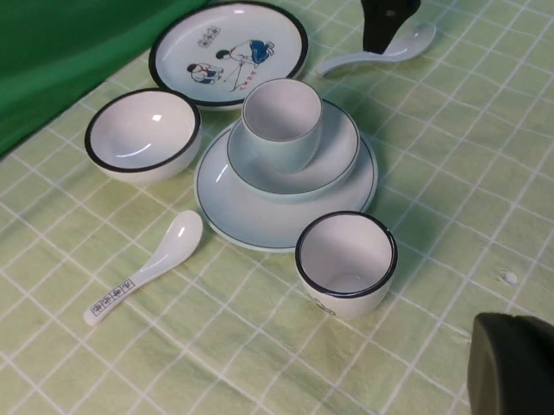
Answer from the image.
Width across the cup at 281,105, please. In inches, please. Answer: 2.7 inches
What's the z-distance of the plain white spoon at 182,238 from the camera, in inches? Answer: 18.9 inches
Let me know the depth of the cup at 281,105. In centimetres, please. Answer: 48.3 centimetres
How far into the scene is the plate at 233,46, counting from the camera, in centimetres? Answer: 65.1 centimetres
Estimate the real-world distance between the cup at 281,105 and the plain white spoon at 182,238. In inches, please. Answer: 6.0 inches
